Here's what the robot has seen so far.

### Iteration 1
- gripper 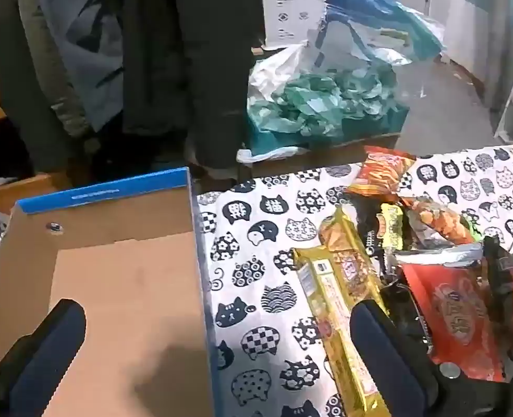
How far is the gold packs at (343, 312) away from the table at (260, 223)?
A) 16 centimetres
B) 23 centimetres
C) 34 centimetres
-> A)

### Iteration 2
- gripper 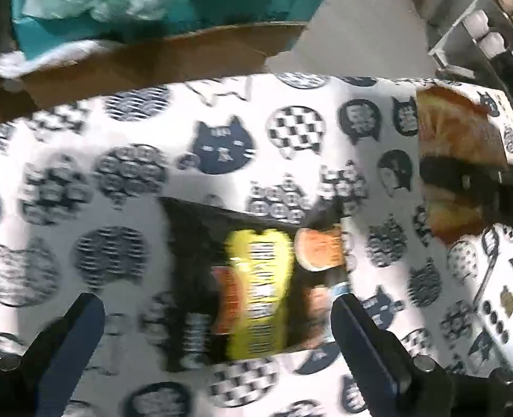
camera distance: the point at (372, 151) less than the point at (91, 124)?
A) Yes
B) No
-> B)

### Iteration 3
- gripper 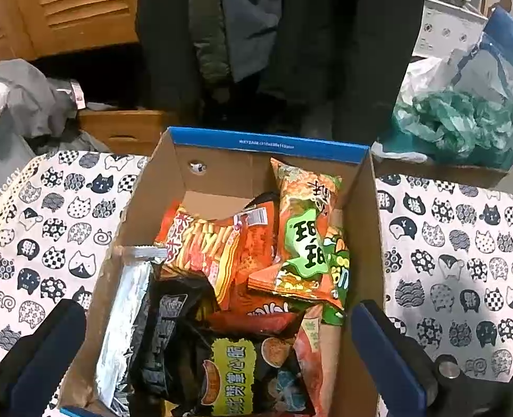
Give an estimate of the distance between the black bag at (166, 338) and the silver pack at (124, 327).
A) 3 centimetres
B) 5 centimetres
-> A)
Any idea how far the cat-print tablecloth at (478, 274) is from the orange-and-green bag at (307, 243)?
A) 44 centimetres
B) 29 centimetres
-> B)
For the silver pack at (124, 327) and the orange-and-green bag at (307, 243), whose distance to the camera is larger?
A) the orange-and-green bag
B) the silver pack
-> A)
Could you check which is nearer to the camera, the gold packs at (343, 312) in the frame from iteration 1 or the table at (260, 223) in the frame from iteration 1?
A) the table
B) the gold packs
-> B)
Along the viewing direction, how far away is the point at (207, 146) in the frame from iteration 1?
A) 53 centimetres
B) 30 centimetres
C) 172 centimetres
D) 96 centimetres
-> A)
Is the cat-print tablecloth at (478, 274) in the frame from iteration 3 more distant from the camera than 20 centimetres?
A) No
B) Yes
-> B)
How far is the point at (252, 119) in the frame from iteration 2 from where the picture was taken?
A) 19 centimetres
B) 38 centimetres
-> A)
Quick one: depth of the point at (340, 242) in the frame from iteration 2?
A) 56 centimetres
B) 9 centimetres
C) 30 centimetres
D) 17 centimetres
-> D)
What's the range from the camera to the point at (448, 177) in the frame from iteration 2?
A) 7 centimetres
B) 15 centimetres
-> B)
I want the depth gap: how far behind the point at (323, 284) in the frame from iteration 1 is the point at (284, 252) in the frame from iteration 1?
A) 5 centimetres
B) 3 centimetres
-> A)
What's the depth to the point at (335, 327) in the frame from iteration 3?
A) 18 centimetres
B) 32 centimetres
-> B)
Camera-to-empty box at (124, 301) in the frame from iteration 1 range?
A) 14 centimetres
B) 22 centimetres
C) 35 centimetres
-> C)
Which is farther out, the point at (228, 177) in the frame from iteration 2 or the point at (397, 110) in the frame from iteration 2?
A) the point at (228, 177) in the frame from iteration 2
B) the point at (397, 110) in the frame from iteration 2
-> B)
